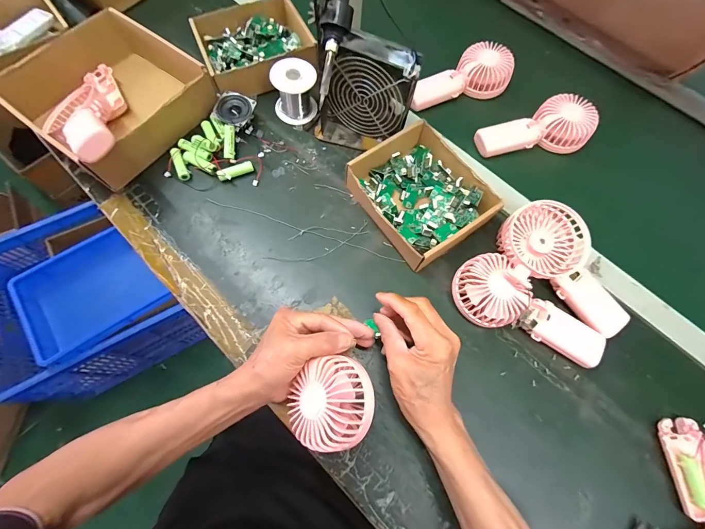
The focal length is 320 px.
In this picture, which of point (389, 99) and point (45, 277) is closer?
point (389, 99)

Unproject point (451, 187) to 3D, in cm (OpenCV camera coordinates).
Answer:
(13.5, -10.5, 44.1)

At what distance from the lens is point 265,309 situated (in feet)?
1.33

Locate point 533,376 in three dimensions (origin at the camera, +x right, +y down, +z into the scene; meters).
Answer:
(0.218, 0.136, 0.390)

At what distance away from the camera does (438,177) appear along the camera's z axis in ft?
1.46

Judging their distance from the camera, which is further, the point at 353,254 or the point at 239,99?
the point at 239,99

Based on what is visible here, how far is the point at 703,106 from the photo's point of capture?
21.37 inches

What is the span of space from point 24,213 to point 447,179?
4.390 feet

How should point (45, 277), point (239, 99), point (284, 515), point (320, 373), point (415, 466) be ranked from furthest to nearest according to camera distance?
point (45, 277) → point (239, 99) → point (284, 515) → point (415, 466) → point (320, 373)

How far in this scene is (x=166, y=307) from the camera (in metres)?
0.79

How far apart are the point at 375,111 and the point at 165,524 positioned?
0.60 metres

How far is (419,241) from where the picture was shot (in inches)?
16.43

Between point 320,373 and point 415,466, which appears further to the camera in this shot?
point 415,466

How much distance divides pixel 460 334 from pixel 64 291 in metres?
0.94

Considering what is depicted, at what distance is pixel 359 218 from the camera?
449 millimetres

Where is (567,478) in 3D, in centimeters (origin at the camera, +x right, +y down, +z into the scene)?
(23.6, 23.5, 35.4)

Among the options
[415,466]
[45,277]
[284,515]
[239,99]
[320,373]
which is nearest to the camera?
[320,373]

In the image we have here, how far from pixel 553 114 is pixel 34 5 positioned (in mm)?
836

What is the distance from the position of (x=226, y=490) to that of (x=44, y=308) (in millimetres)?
741

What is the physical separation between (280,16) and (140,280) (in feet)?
2.28

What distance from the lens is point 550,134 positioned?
0.49 meters

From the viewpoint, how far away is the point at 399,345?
0.32m

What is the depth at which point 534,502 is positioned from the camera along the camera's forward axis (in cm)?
34.8
